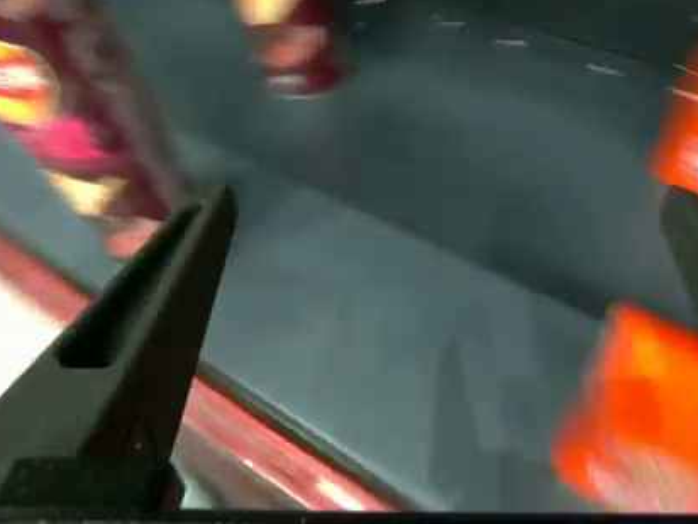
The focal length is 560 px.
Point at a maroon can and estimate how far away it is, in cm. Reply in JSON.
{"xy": [17, 29], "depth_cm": 20.3}
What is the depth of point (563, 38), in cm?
45.6
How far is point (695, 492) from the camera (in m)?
0.20
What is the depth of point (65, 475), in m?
0.06
